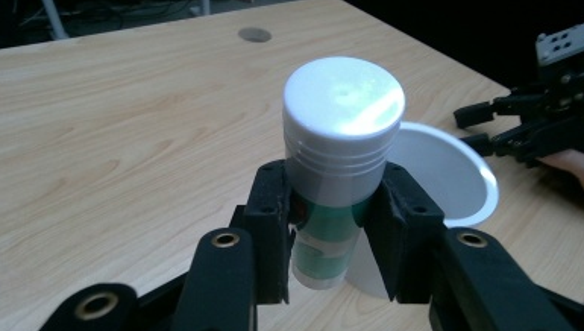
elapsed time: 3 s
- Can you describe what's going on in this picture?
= A black gripper holds a small container with a green and white label near a white cup, with another gripper off to the right.
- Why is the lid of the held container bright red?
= It isn't red; it's white.
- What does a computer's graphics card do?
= It produces the images that are shown on the screen.
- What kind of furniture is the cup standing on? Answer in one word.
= Table
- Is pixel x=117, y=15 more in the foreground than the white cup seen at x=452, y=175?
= no
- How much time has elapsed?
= 3 seconds
